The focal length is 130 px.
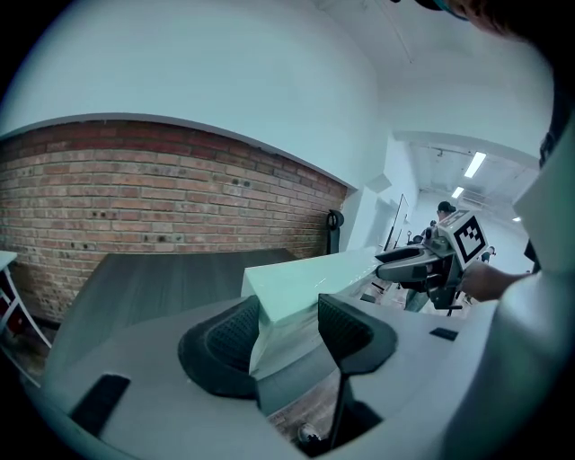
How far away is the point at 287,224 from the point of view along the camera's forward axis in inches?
41.73

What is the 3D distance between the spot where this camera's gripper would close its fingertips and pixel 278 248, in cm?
98.0

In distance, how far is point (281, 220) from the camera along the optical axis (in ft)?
3.337

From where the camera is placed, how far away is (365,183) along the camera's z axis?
48.53 inches

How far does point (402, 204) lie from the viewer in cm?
205.3

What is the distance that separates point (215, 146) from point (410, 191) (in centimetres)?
468.8

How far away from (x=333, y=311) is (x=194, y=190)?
79.9cm

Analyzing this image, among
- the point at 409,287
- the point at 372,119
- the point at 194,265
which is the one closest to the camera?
the point at 409,287

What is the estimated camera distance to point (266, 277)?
109mm

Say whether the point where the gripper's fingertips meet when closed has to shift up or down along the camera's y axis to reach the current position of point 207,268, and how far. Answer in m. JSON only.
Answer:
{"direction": "down", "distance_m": 0.148}

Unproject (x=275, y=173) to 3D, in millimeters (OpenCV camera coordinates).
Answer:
(-88, -371, 868)

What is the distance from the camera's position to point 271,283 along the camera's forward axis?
0.105m

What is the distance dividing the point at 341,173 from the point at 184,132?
1116 mm

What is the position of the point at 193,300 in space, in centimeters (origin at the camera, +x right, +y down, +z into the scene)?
(-35.5, 26.8, 41.2)

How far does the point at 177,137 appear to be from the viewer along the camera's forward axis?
1.569 ft

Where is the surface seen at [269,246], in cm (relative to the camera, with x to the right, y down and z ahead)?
(-14.9, 13.5, 102.3)

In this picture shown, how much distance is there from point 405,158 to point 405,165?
16.4 cm

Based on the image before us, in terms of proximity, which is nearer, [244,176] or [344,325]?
[344,325]

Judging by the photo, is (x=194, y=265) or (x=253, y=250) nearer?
(x=194, y=265)

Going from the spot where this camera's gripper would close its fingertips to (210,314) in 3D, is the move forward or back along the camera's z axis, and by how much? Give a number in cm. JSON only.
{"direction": "back", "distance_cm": 4.9}

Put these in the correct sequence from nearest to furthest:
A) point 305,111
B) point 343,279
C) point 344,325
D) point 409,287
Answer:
point 344,325 → point 343,279 → point 409,287 → point 305,111

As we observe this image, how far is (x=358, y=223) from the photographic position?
53.27 inches

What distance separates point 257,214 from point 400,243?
4.567 metres

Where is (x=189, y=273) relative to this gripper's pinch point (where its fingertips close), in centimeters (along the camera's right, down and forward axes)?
(-47.8, 15.8, 43.0)

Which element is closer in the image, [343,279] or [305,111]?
[343,279]

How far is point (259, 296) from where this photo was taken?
0.095 meters

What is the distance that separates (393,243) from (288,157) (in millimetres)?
2674
